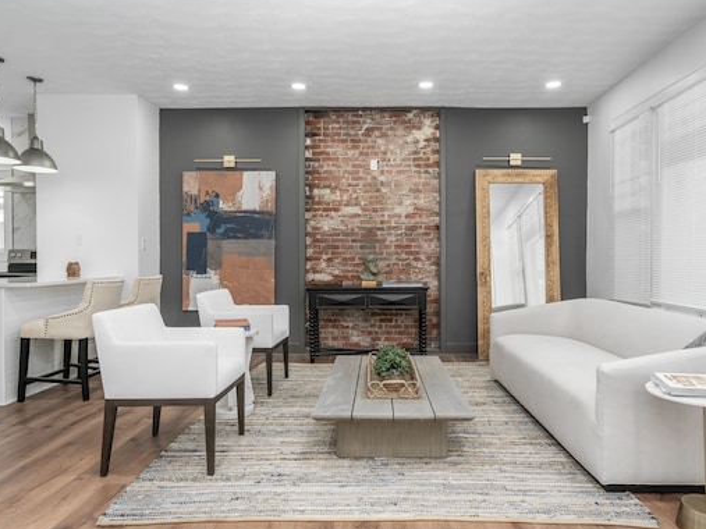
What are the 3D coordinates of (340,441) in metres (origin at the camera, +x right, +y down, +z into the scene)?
(-0.07, 0.95, 2.67)

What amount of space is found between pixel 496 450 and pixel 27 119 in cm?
636

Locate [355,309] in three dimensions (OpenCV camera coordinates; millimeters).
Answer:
(36, 509, 5616)

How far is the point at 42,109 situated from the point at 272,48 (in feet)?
9.27

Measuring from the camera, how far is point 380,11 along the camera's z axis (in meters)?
3.44

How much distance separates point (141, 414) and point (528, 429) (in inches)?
103

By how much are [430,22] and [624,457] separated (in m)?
3.01

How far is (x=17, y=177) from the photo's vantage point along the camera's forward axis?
6.03 metres

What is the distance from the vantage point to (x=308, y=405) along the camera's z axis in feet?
12.0

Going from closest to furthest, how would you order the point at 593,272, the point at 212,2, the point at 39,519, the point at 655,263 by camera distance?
1. the point at 39,519
2. the point at 212,2
3. the point at 655,263
4. the point at 593,272

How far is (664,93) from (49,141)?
5.74m

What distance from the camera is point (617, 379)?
2.16m

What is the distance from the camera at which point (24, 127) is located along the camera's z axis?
20.1 ft

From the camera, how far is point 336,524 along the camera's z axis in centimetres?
201

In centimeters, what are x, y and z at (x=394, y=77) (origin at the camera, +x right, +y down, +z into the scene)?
(39, -172, 467)

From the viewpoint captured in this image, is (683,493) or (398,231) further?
(398,231)

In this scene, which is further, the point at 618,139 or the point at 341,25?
the point at 618,139

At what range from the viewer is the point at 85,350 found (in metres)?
4.03

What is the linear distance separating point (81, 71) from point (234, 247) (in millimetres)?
2126

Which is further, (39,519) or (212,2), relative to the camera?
(212,2)

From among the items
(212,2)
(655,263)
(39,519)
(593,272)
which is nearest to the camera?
(39,519)

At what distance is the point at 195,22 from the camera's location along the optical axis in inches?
144

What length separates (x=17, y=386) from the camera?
3935 millimetres
